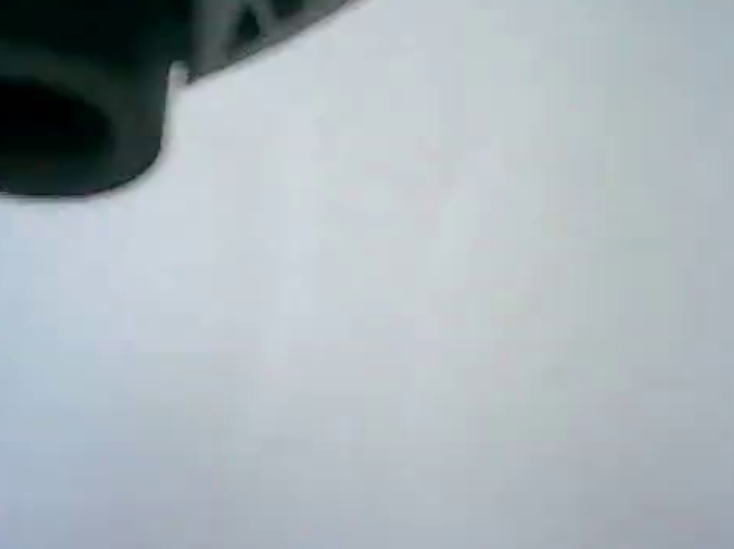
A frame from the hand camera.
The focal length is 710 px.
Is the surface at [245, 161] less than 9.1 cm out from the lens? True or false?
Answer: False
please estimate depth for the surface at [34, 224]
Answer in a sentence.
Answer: The z-distance from the camera to the surface at [34, 224] is 21.0 cm.
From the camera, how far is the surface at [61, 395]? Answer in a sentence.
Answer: The image puts the surface at [61, 395] at a depth of 21.7 cm.
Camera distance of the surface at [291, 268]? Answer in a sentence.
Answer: The surface at [291, 268] appears at a camera distance of 20.7 cm.
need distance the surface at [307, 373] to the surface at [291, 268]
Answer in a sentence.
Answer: The vector from the surface at [307, 373] to the surface at [291, 268] has a length of 3.1 cm.
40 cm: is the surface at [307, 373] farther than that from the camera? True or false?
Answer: False
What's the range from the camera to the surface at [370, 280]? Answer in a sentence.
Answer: The image puts the surface at [370, 280] at a depth of 20.7 cm.
